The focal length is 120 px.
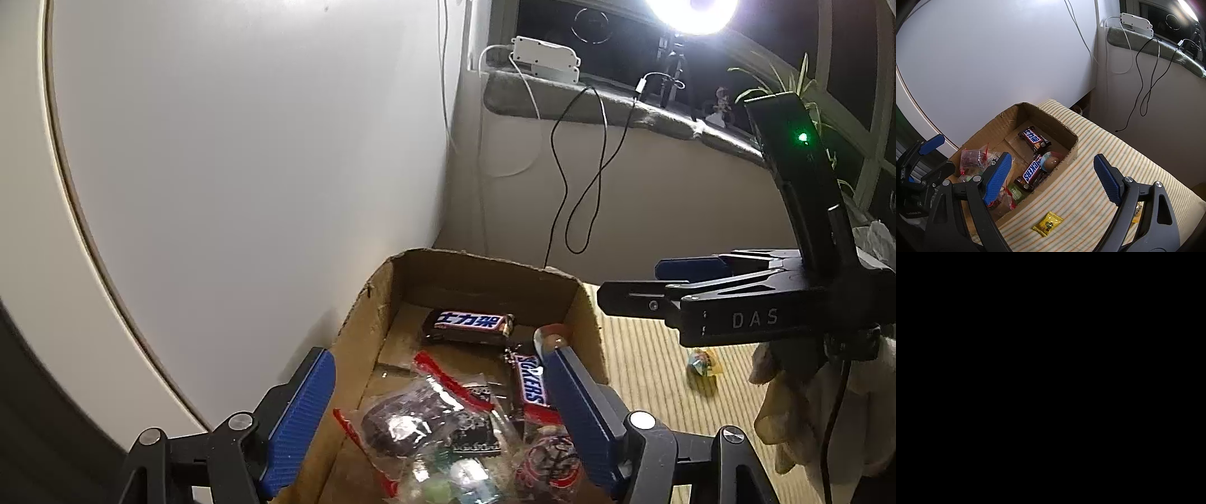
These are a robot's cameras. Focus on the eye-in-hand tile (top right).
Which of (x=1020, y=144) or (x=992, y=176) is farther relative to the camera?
(x=1020, y=144)

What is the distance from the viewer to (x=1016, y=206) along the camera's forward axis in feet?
0.430

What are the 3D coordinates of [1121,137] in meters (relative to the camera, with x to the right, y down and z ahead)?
(0.403, 0.084, 0.600)

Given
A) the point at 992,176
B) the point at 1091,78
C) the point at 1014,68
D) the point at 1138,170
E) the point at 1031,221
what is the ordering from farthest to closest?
the point at 1091,78 → the point at 1014,68 → the point at 1138,170 → the point at 1031,221 → the point at 992,176

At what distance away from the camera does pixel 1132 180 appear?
63mm

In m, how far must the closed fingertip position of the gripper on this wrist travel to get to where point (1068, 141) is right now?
0.090

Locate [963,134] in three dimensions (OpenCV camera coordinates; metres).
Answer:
(-0.216, 0.029, 0.236)

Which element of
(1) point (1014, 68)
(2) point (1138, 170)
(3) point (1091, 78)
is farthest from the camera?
(3) point (1091, 78)

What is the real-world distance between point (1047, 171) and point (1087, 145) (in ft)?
0.325

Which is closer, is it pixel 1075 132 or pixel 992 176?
pixel 992 176

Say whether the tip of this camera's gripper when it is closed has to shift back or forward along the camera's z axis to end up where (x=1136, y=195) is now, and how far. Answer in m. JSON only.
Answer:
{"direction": "back", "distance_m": 0.080}

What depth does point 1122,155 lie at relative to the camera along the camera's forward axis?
206 mm

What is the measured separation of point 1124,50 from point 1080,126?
359 millimetres

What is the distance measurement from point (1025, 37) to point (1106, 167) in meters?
0.292

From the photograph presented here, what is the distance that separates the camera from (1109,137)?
238mm

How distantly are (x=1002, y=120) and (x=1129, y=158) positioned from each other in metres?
0.286

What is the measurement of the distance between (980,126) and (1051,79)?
245 millimetres

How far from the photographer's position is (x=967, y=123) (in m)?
0.234

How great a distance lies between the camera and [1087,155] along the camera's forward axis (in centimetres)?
22.5

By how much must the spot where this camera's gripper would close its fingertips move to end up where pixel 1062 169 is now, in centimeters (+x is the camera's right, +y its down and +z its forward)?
(1.8, 4.1, 6.1)

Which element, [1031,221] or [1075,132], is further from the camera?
[1075,132]

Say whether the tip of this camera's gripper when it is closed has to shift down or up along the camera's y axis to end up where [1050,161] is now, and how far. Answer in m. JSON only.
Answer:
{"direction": "down", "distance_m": 0.027}

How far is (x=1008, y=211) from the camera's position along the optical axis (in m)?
0.127

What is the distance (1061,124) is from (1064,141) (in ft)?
0.141

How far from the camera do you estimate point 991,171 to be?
0.253 ft

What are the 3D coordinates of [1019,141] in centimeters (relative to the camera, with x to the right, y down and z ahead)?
(-7.2, 4.1, 26.1)

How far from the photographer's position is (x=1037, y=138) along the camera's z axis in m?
0.226
